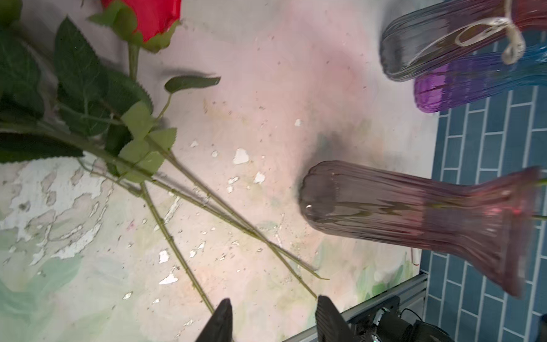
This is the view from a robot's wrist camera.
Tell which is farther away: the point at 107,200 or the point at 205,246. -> point at 205,246
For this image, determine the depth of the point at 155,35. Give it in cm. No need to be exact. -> 17
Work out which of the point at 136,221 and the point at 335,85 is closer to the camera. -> point at 136,221
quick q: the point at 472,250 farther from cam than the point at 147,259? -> nope
